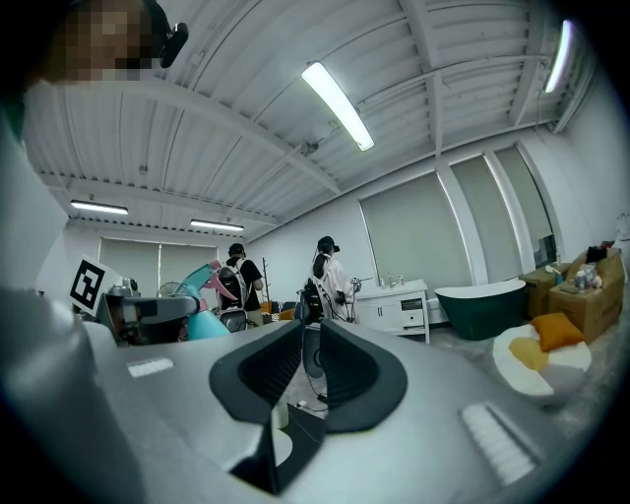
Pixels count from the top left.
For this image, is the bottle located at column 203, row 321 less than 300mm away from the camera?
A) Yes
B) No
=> A)
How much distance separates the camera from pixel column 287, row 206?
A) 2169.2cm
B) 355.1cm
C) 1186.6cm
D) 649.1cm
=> B)
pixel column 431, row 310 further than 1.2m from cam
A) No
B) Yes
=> B)
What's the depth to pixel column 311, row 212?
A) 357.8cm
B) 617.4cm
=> A)
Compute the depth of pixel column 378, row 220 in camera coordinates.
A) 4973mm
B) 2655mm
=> B)
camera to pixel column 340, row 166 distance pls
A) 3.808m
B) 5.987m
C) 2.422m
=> C)
